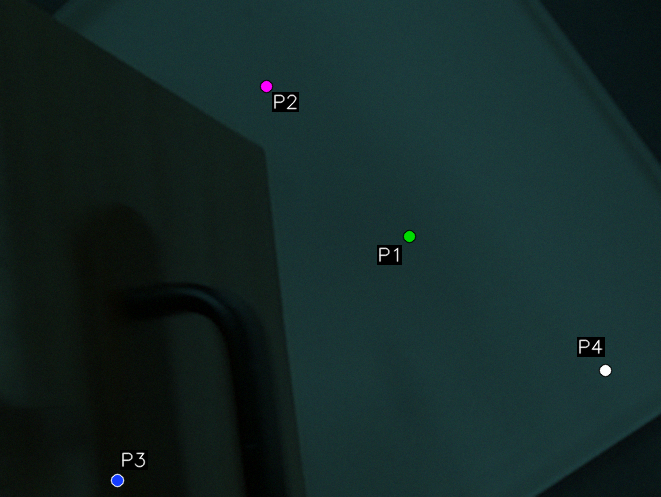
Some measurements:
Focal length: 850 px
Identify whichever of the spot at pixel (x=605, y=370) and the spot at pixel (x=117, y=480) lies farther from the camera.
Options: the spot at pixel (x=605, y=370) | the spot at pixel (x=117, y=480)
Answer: the spot at pixel (x=605, y=370)
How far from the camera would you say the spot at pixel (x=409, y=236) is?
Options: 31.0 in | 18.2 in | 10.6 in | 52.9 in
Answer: 18.2 in
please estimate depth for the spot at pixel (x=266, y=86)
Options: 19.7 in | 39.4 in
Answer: 19.7 in
